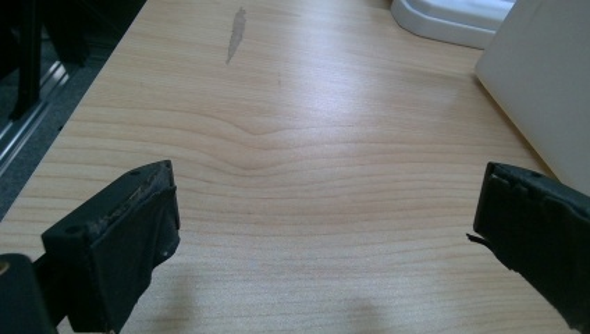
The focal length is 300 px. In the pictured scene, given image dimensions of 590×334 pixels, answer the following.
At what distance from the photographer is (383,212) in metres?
0.14

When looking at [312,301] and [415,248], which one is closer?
[312,301]

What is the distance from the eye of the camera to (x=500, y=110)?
0.23m

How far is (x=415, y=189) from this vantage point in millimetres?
155

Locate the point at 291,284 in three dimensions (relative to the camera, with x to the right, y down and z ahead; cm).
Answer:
(-0.1, 4.3, 11.1)

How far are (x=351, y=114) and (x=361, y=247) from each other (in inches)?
3.52

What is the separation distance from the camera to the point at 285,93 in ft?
0.62

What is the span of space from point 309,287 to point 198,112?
107 millimetres

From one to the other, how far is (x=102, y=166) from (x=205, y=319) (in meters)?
0.08

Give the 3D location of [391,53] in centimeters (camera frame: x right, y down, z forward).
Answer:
(8.2, -9.6, 25.5)

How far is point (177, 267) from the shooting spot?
108mm

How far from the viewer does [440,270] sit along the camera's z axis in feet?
0.41

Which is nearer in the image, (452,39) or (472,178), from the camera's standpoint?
(472,178)

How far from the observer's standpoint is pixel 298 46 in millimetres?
233

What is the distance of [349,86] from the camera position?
0.681ft

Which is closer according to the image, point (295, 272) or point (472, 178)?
point (295, 272)

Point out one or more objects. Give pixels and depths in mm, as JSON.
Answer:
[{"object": "box wall", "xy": [543, 77], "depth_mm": 189}]

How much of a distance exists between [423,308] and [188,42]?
20.8cm
